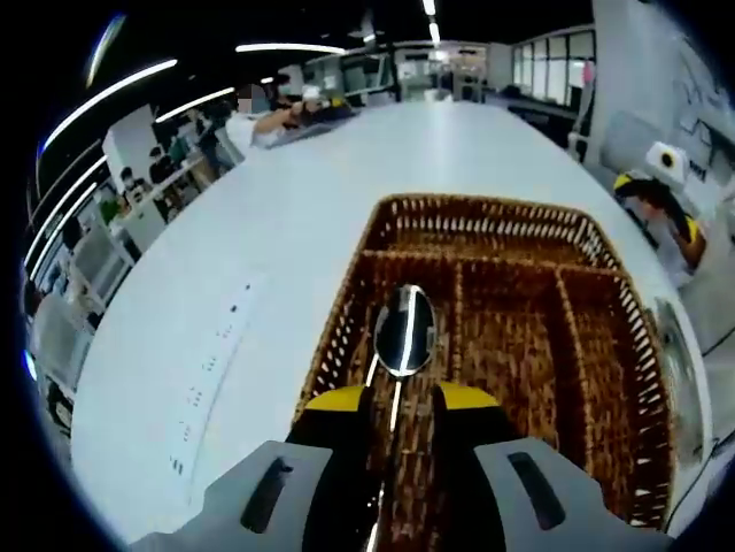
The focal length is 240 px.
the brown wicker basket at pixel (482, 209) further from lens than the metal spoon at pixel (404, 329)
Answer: yes
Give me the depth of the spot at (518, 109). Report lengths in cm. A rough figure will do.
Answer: 182 centimetres
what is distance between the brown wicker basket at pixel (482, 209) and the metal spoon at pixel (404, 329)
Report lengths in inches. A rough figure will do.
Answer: 6 inches
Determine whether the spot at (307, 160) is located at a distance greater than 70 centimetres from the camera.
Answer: no
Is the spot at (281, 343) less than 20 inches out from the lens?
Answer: yes
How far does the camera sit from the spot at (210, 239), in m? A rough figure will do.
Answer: 0.36 metres
